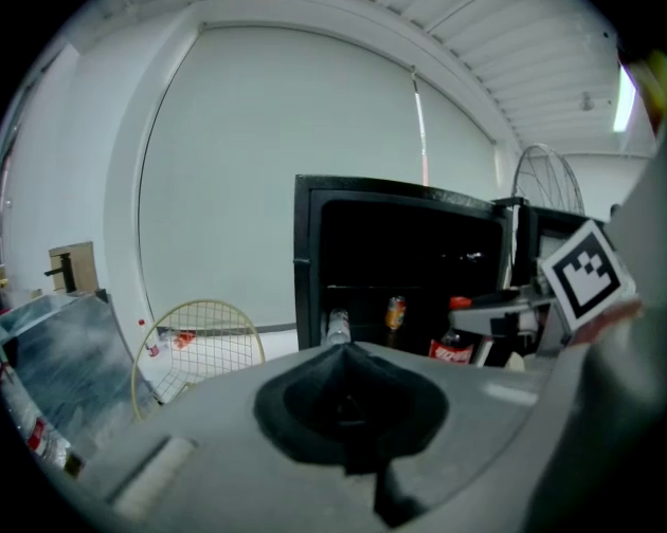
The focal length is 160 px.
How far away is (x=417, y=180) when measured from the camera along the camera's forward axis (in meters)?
0.928

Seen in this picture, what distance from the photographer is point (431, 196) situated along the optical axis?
0.613 ft

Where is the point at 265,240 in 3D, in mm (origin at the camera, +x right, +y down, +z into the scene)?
(-332, -126, 740)

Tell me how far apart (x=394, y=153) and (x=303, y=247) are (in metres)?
1.024

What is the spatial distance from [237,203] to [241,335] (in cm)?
69.9

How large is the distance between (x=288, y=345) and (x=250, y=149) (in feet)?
3.306

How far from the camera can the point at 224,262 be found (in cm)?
70.0

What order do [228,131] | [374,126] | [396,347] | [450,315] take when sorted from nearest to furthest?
[450,315] < [396,347] < [228,131] < [374,126]

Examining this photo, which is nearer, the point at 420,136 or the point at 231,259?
the point at 231,259

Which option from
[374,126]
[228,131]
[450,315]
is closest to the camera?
[450,315]

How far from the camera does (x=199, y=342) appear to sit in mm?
683

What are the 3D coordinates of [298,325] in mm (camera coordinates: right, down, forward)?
(-51, 85, 221)

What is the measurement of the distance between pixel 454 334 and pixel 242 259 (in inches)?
32.60

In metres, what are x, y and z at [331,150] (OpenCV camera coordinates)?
(-0.012, -0.611, 0.731)

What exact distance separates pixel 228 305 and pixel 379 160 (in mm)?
1060

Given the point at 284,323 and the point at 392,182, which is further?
the point at 284,323

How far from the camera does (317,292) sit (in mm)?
212

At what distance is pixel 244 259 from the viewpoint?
2.385ft

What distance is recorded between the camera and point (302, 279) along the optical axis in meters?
0.207

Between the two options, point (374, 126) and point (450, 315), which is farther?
point (374, 126)

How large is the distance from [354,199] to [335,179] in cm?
3.5

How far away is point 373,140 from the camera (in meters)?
0.780

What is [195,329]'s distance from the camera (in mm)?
703
